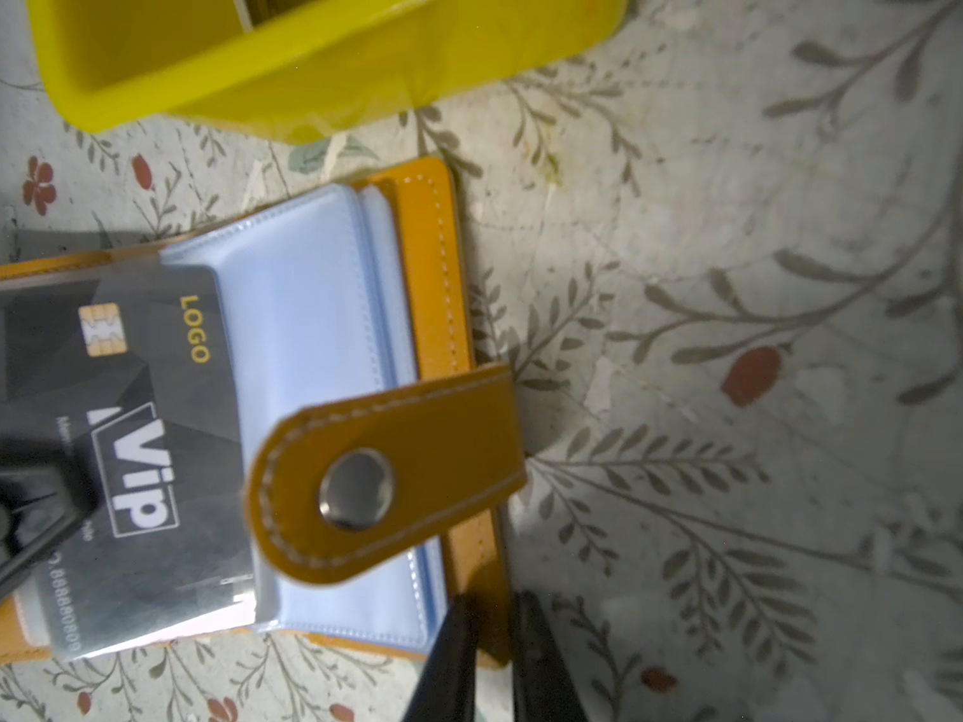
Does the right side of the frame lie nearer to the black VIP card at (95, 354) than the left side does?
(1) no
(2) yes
1
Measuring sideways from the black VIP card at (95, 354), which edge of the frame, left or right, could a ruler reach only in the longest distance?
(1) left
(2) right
2
